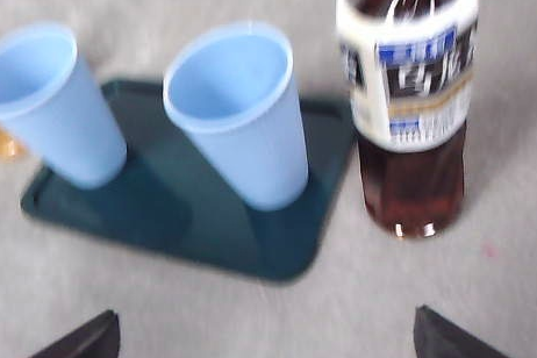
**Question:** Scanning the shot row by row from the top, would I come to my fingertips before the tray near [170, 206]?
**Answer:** No.

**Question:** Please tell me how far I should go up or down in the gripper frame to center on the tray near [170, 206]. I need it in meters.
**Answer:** For the arm to point straight at the tray near [170, 206], its up/down shift in the gripper frame is 0.083 meters down.

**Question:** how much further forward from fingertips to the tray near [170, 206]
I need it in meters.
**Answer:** About 0.280 meters, forward only.

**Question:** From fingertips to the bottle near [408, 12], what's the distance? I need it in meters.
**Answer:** About 0.147 meters.

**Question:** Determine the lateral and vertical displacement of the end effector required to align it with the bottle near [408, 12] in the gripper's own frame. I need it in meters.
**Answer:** Go 0.056 meters to the right and 0.066 meters up.

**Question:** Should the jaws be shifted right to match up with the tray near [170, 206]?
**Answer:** no

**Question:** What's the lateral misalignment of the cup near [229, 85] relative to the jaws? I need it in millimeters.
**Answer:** Approximately 26 millimeters to the left.

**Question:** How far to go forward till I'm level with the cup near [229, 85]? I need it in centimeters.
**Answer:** Estimated 26.9 centimeters.

